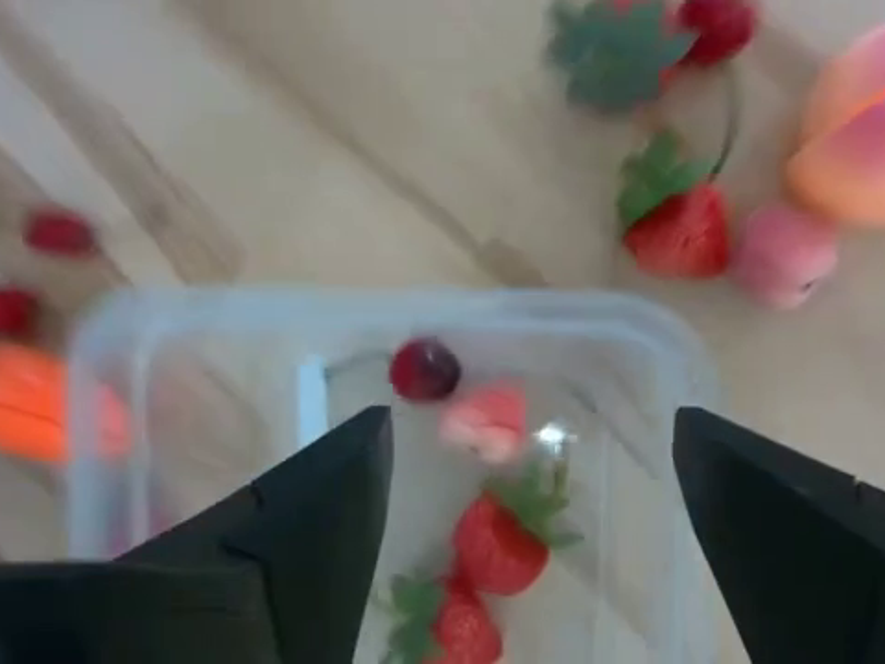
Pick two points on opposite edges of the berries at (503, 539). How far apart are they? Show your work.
Actual size ≈ 4.7 cm
Edge pixels: (463, 577), (558, 488)
Size in the image = √((558 - 463)² + (577 - 488)²) = 130 px
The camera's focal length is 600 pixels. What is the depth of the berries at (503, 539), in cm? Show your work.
Distance from the camera = focal length · actual size / size in the image = 600 · 4.7 / 130 = 21.7 cm
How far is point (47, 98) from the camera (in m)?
0.254
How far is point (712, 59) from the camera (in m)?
0.192
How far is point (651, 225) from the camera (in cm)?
18.5
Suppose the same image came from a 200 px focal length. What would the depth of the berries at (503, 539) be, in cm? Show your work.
Distance from the camera = focal length · actual size / size in the image = 200 · 4.7 / 130 = 7.2 cm
